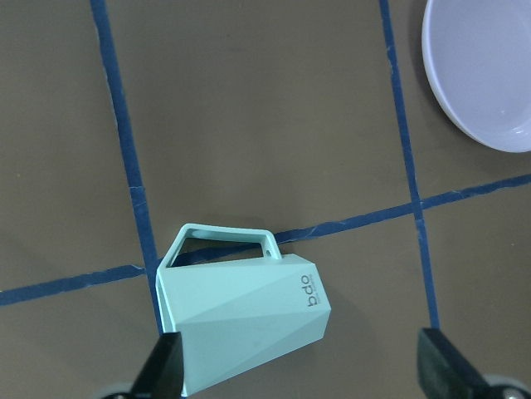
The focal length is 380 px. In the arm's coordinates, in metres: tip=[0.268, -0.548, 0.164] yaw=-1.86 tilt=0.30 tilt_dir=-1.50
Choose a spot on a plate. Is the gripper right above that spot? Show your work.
Plate: pixel (476, 41)
Spot straight below the gripper: (250, 291)
Error right in the image ≈ 0.246 m
Error up in the image ≈ 0.208 m
Image right, in the arm's axes = (cos(yaw), sin(yaw)) = (cos(-1.86), sin(-1.86)) = (-0.285, -0.958)
Image up, in the arm's axes = (-sin(yaw), cos(yaw)) = (0.958, -0.285)
Move = error right × image right + error up × image up = 0.246 × (-0.285, -0.958) + 0.208 × (0.958, -0.285) = (0.129, -0.295) m
Target = tip + move = (0.268, -0.548) + (0.129, -0.295) = (0.397, -0.843) m
Distance to move = √(0.129² + (-0.295)²) = 0.322 m
Lined up (within 0.02 m)? 0.322 ≥ 0.02, so no
